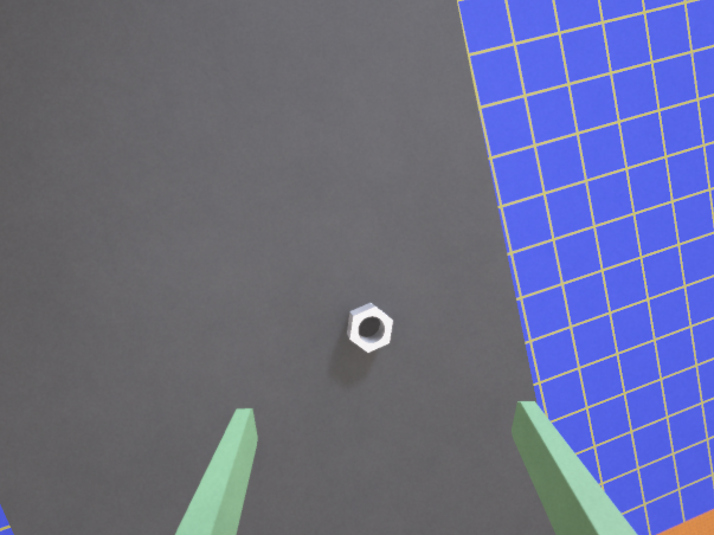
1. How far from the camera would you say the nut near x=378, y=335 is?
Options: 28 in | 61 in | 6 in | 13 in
6 in
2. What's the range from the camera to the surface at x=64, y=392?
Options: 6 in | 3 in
6 in
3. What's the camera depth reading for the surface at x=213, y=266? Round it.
6 in
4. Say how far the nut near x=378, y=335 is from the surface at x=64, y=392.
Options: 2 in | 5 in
5 in
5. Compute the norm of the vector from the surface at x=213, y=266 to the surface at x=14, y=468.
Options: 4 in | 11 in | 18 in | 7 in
4 in
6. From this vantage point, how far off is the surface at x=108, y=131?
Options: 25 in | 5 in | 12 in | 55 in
5 in
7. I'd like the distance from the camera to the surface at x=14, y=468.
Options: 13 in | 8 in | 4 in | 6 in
6 in
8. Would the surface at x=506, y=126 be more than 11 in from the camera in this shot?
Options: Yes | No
No
